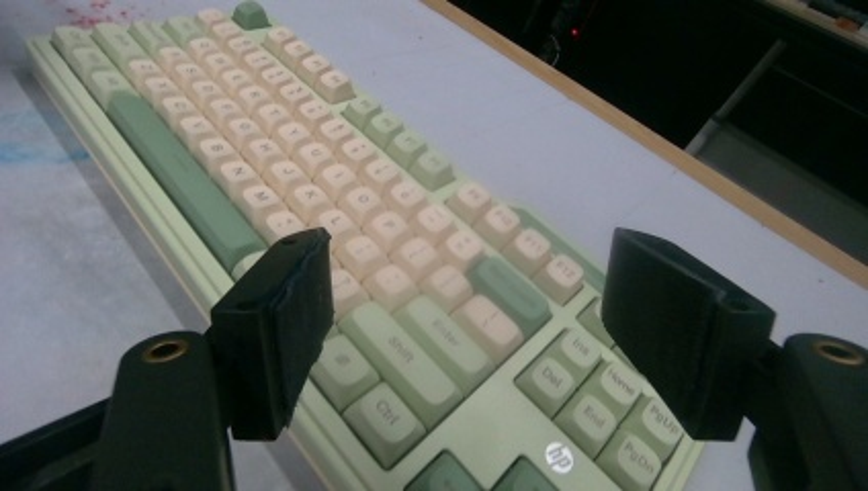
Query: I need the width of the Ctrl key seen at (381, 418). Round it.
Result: 2cm
